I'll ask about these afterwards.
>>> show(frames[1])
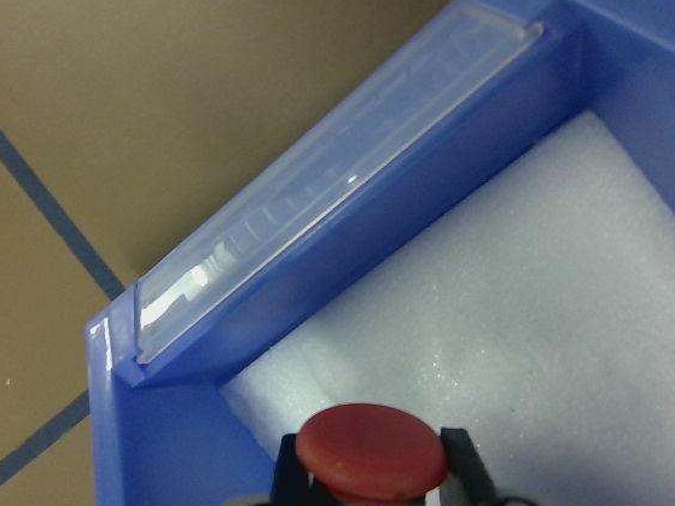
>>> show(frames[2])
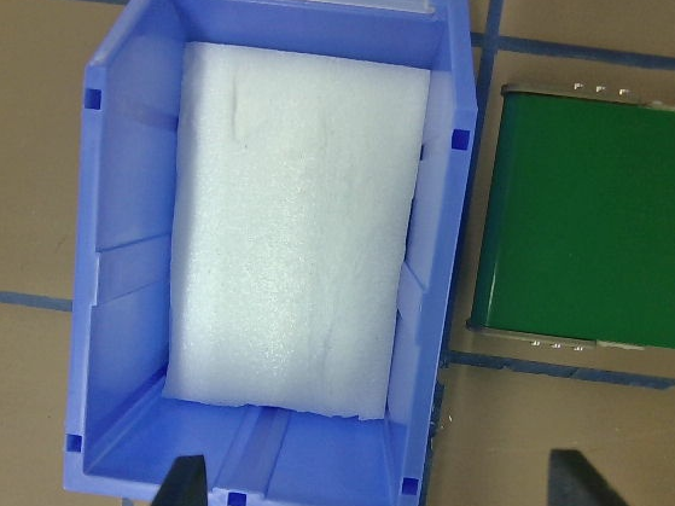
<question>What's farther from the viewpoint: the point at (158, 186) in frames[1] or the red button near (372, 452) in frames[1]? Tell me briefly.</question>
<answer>The point at (158, 186) in frames[1] is more distant.</answer>
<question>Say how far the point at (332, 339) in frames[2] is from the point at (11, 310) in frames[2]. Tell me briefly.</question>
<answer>Roughly 10.4 in in a straight line.</answer>
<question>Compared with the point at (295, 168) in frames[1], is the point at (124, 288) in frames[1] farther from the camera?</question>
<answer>yes</answer>
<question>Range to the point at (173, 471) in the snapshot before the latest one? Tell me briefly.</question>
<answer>About 7.1 in.</answer>
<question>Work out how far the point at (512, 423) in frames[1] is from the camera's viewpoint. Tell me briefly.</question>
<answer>It's about 8.6 in away.</answer>
